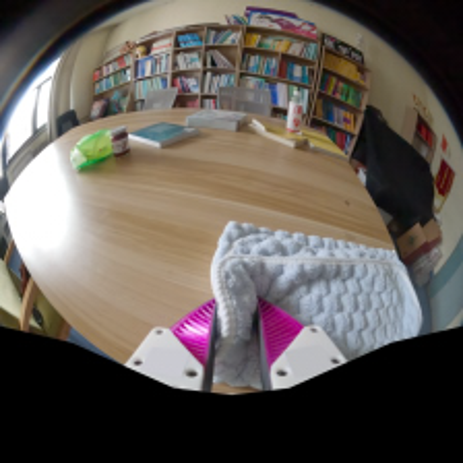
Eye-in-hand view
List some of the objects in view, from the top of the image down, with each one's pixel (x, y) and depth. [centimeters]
1. gray chair: [230, 98]; 119.5 cm
2. gray chair: [162, 98]; 160.9 cm
3. white bottle: [294, 114]; 59.4 cm
4. wooden bookshelf: [315, 120]; 159.3 cm
5. teal book: [160, 135]; 50.4 cm
6. dark jar: [118, 135]; 38.0 cm

